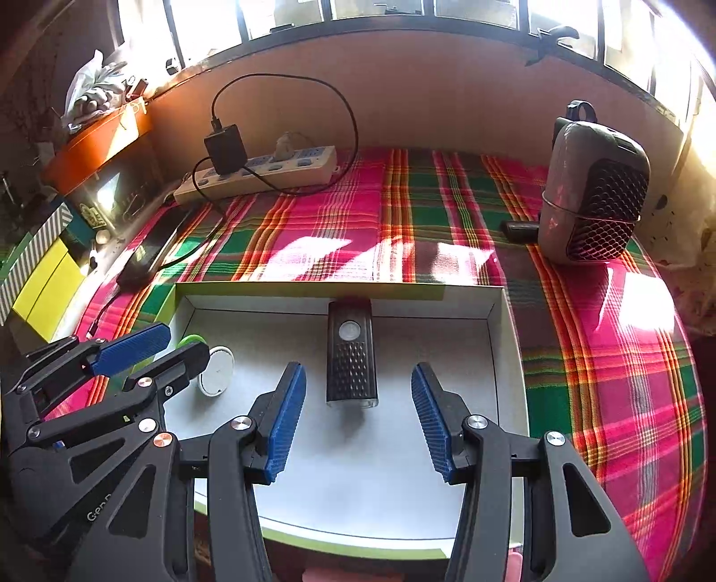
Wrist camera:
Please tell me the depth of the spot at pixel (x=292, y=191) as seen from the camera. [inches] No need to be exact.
13 in
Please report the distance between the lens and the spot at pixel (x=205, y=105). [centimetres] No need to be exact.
34 cm
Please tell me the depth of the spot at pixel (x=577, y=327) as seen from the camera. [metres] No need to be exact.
0.16 m
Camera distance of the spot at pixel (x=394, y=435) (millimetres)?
141 mm
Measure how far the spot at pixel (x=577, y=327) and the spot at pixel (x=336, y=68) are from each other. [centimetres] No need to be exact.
43 cm
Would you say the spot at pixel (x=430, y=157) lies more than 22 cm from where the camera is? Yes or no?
yes
